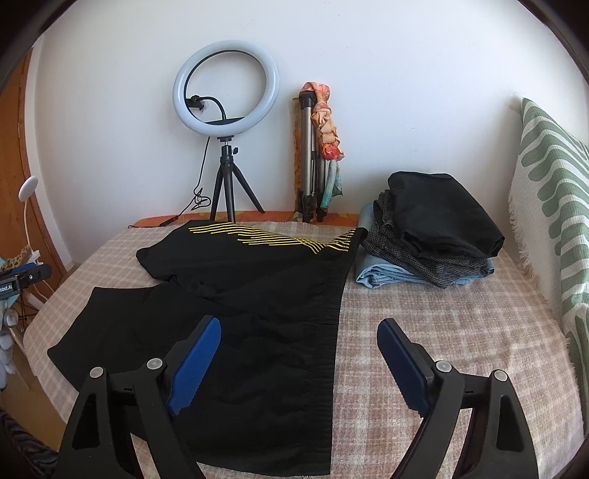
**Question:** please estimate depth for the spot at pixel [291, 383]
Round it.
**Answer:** about 0.21 m

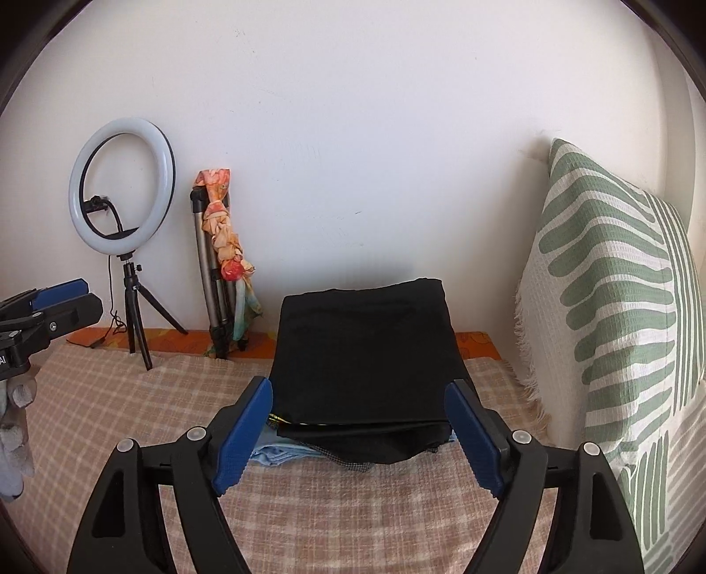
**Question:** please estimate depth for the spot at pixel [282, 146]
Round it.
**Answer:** about 0.35 m

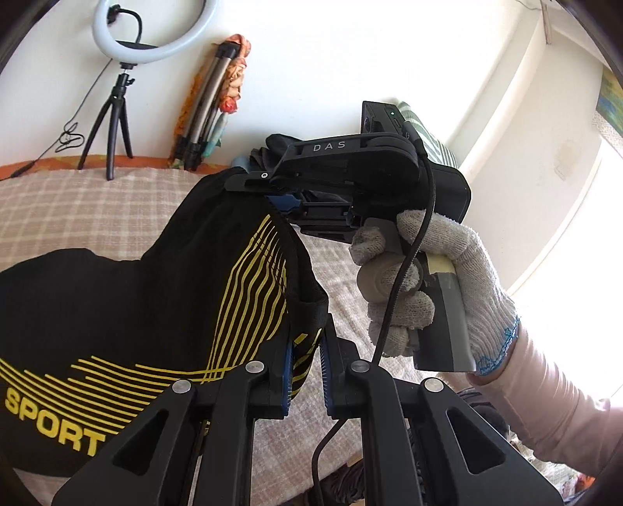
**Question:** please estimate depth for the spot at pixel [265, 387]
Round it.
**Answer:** about 0.07 m

